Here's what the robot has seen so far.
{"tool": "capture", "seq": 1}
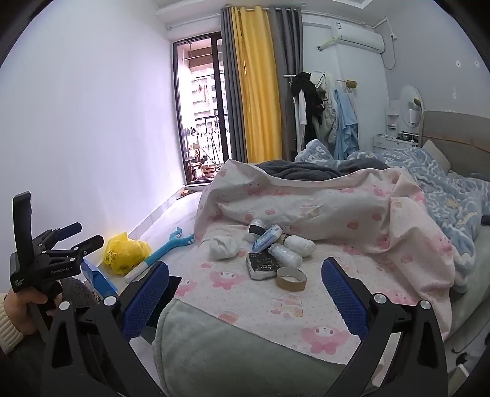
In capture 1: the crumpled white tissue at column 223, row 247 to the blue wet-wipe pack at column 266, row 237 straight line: 9cm
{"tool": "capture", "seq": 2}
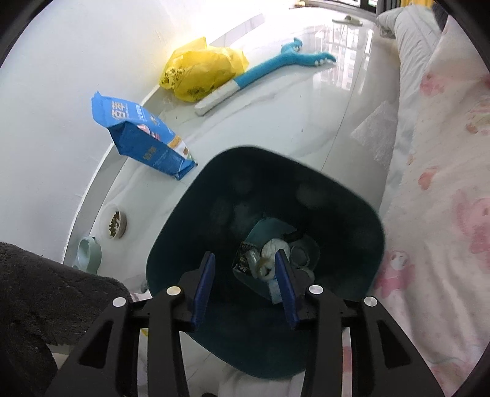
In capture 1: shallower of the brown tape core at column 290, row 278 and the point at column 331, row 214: The brown tape core at column 290, row 278
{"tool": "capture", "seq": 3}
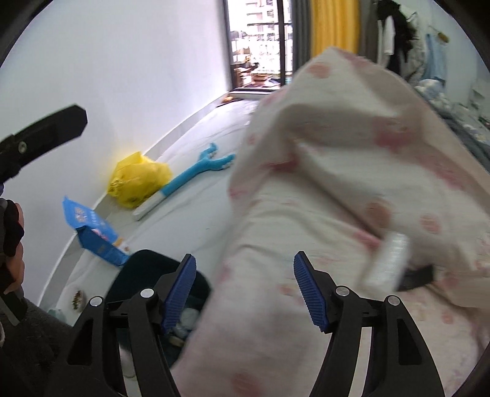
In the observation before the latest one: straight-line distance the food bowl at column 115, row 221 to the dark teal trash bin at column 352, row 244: 72cm
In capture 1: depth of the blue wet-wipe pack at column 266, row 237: 40cm
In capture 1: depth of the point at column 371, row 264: 33cm
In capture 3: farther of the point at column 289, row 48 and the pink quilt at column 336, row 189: The point at column 289, row 48
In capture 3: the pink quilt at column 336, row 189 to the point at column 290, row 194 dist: 6cm
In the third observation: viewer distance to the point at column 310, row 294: 9cm
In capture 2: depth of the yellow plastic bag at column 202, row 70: 52cm
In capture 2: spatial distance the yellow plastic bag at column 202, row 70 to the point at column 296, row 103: 35cm
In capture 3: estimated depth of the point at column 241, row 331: 13cm
